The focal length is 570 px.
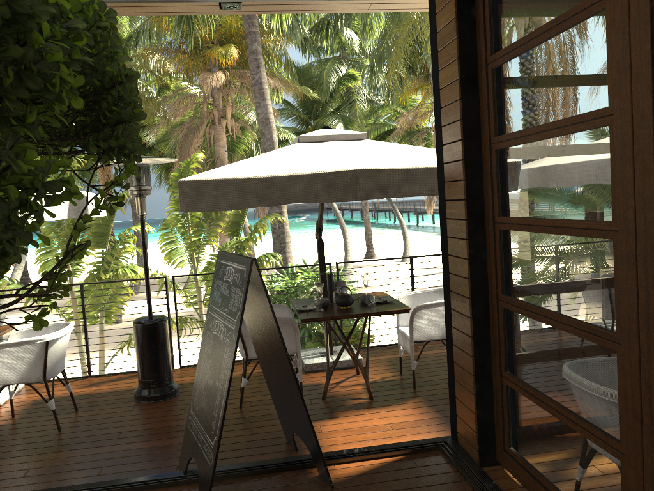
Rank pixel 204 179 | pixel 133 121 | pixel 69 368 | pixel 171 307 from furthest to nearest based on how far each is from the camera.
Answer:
pixel 171 307 → pixel 69 368 → pixel 204 179 → pixel 133 121

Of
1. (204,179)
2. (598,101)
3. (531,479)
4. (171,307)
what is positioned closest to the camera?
(598,101)

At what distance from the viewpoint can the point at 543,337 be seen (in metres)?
2.85

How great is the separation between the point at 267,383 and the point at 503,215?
1935mm

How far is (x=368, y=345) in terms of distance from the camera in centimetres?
500

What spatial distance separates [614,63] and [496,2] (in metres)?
1.14

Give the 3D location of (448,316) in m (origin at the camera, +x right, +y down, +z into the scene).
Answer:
(0.80, 0.54, 3.74)

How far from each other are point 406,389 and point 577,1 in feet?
11.3

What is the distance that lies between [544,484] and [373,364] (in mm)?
2853

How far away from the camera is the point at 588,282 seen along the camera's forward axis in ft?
7.99

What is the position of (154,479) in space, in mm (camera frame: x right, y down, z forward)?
(-1063, 1513, 3498)

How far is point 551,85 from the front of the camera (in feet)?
8.56

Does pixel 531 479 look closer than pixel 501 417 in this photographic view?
Yes

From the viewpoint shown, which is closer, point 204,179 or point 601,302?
point 601,302

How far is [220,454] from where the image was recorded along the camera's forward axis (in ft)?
12.7

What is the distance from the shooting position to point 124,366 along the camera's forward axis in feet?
44.4

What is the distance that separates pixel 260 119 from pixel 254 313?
9.02 m

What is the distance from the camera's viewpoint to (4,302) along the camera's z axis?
2074 centimetres

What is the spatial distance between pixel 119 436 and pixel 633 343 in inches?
143

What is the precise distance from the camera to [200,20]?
540 inches

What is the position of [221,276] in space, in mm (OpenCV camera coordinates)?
(-667, 264, 3574)

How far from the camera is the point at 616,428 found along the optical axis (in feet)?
7.61

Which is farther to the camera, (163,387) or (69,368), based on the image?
(69,368)
